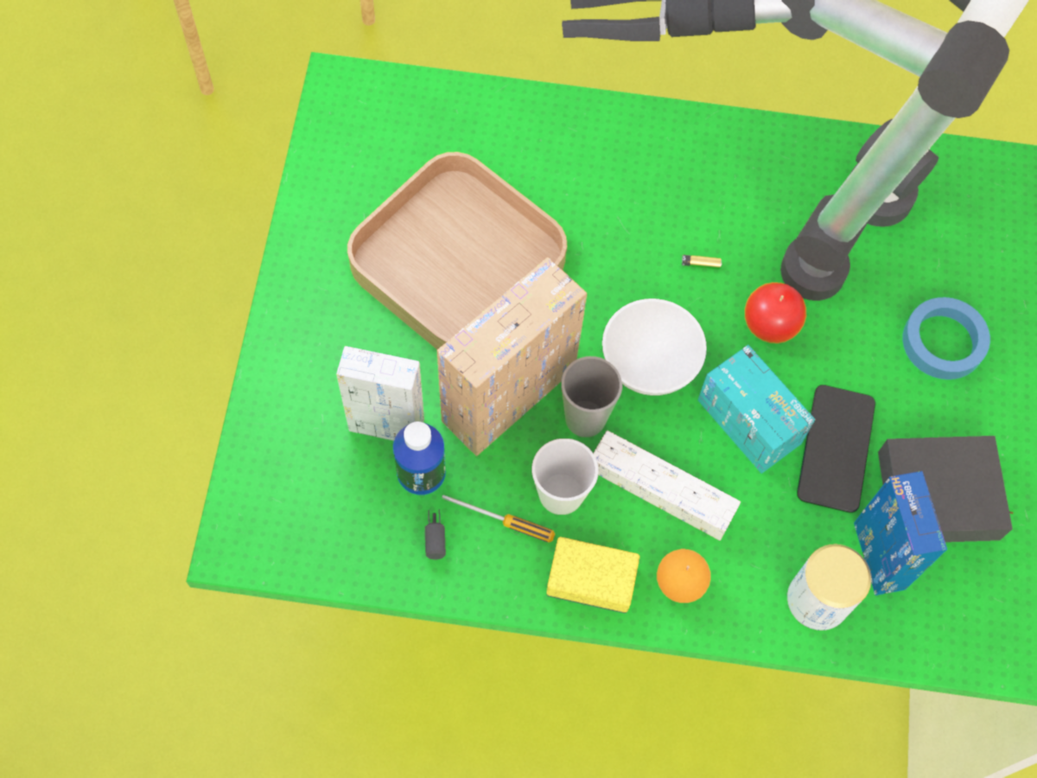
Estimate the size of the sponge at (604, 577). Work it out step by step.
Actual span ≈ 9.7 cm
Edges: (553, 566), (634, 584)
Apparent span = √((634 − 553)² + (584 − 566)²) = 83 px
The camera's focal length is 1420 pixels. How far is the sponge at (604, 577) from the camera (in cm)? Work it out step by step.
Depth = focal length × actual span / apparent span = 1420 × 9.7 / 83 = 166.0 cm
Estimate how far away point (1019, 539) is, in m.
1.738
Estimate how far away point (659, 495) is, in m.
1.709
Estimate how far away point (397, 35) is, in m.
3.064
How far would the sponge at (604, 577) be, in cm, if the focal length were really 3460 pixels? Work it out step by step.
Depth = focal length × actual span / apparent span = 3460 × 9.7 / 83 = 404.4 cm
